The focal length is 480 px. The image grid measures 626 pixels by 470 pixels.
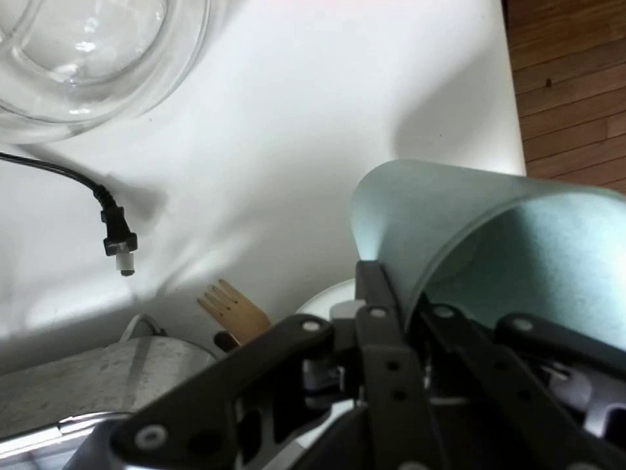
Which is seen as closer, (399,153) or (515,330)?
(515,330)

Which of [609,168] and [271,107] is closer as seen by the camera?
[271,107]

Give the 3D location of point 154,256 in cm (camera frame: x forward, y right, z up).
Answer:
(30.8, -10.3, -1.4)

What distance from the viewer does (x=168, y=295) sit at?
31.6 cm

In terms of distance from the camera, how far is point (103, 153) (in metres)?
0.288

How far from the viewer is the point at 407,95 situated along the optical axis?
0.949ft

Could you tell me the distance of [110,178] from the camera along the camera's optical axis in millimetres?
292

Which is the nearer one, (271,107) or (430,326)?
(430,326)

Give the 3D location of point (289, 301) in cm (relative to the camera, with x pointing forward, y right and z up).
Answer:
(32.2, -1.6, -4.5)

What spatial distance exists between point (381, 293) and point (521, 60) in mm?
1217

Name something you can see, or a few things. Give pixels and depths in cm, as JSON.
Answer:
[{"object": "black plug", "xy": [118, 230], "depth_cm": 27.7}, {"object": "counter", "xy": [241, 162], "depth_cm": 29.5}]

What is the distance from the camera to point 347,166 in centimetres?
29.9

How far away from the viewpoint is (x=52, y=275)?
307 millimetres

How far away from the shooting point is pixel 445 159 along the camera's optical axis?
30.2cm

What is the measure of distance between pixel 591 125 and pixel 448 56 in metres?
1.135

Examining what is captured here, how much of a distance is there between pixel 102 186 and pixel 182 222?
5.2cm

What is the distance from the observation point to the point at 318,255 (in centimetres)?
31.4

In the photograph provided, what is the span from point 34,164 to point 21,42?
0.070 m
